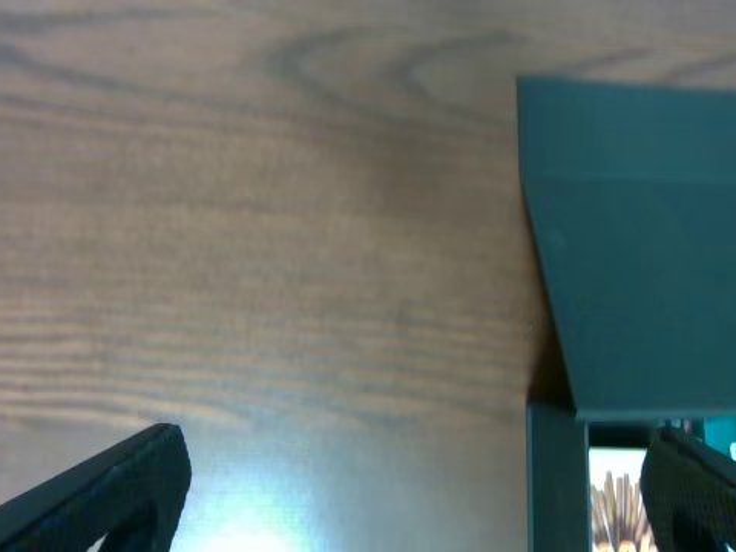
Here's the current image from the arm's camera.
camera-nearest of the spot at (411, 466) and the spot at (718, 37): the spot at (411, 466)
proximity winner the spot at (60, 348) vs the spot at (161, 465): the spot at (161, 465)
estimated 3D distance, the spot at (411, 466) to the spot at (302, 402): 83 mm
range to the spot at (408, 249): 347 mm
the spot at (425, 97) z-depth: 363 mm
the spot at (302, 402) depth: 331 mm
